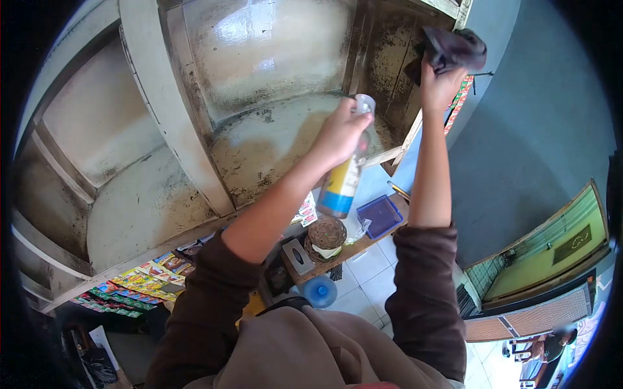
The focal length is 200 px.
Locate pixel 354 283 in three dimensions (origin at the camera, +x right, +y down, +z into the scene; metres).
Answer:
(0.369, 0.825, 1.836)

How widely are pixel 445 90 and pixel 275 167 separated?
0.325 meters

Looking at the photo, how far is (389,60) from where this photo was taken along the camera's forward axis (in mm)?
340

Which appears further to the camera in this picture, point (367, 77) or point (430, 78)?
point (367, 77)

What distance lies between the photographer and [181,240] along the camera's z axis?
0.280 m

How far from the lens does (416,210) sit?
286 millimetres

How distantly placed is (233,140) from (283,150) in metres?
0.112

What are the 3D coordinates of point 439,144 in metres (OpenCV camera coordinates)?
(0.196, -0.091, 0.267)

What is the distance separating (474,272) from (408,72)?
286.0 cm

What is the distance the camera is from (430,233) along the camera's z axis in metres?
0.256

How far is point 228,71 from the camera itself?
12.46 inches

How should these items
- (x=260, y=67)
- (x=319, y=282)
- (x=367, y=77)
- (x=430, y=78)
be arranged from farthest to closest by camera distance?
(x=319, y=282), (x=367, y=77), (x=260, y=67), (x=430, y=78)

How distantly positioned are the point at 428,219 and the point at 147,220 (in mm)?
487

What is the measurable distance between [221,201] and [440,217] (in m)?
0.330

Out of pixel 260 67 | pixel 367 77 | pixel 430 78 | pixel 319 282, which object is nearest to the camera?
pixel 430 78

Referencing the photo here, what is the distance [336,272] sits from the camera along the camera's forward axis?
75.45 inches

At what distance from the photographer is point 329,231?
1319mm

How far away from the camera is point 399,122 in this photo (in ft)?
1.299

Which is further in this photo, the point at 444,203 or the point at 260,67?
the point at 260,67

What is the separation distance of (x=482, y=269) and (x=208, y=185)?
10.708ft

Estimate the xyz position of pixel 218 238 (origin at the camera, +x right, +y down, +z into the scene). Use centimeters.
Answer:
(-13.8, 5.3, 25.0)

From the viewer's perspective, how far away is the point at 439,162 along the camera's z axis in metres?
0.269

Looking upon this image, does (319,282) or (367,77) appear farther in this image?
(319,282)
